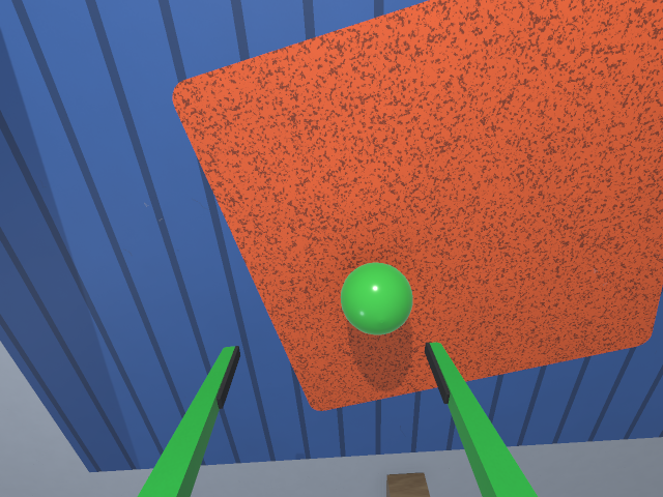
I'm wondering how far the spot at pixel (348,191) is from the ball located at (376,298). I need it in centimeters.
Approximately 6.3 cm
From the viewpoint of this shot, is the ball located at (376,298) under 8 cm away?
No
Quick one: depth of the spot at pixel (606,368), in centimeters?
Approximately 25.7 cm
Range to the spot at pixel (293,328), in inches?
Approximately 9.1 in
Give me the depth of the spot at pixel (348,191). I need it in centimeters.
Approximately 18.7 cm
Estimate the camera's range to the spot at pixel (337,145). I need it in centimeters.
Approximately 17.6 cm
